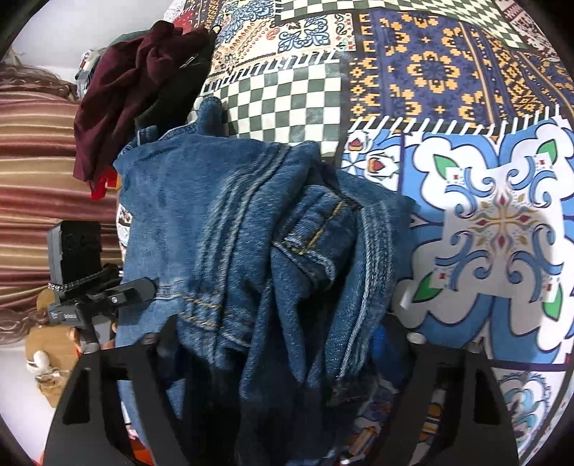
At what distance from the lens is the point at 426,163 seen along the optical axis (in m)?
0.13

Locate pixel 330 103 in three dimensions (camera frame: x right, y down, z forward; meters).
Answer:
(0.045, -0.120, 0.168)

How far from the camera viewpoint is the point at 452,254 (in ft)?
0.34

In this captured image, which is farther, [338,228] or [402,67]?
[402,67]

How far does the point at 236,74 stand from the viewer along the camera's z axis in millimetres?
208

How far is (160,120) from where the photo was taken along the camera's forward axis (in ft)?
0.76

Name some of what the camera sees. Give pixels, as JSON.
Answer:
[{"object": "striped curtain", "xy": [40, 172]}, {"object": "patterned bedspread", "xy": [484, 222]}]

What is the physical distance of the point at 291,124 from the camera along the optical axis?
0.19m

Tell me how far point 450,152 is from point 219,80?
0.871ft

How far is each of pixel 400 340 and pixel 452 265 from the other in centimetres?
7.0

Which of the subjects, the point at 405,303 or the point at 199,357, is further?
the point at 405,303

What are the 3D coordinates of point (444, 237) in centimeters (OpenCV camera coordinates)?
(10.3, 0.0, 11.2)

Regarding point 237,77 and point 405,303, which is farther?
point 237,77

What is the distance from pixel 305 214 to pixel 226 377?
3.22 inches

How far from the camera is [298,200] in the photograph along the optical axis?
0.11 metres

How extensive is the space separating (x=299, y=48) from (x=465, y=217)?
217mm

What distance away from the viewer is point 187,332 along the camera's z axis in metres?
0.08

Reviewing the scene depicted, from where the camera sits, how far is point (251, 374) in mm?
77
